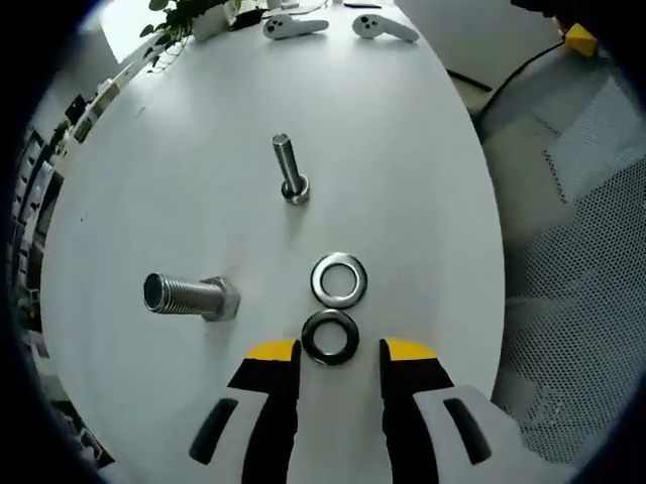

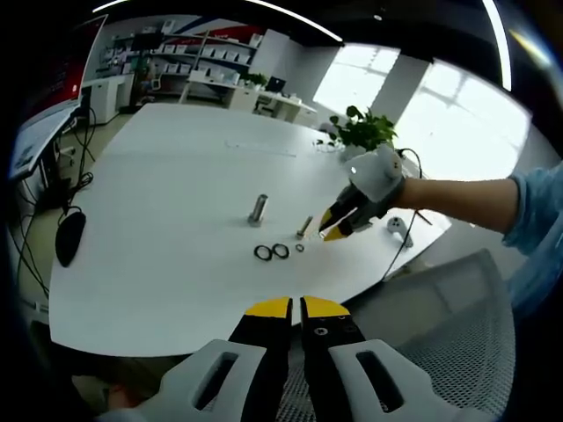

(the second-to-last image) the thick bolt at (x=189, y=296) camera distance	8.7 centimetres
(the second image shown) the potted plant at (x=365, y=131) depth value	90.4 centimetres
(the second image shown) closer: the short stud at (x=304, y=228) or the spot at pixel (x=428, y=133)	the short stud at (x=304, y=228)
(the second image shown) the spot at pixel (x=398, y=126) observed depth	228.2 centimetres
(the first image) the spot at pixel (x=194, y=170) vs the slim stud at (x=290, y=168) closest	the slim stud at (x=290, y=168)
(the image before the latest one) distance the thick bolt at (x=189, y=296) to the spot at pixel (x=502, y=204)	25.7 centimetres
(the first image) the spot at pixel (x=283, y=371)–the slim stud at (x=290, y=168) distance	10.3 centimetres
